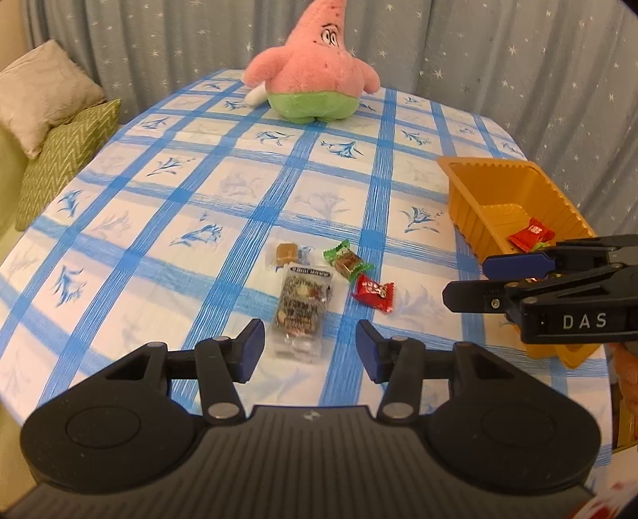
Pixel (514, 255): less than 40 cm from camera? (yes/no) yes
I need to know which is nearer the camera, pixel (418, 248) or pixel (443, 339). pixel (443, 339)
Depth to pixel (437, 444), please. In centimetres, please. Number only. 4.7
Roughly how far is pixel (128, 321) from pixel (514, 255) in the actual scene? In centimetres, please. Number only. 32.6
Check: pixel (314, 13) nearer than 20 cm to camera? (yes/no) no
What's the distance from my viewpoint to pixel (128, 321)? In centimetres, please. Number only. 23.2
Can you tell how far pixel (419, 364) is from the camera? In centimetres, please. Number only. 8.0
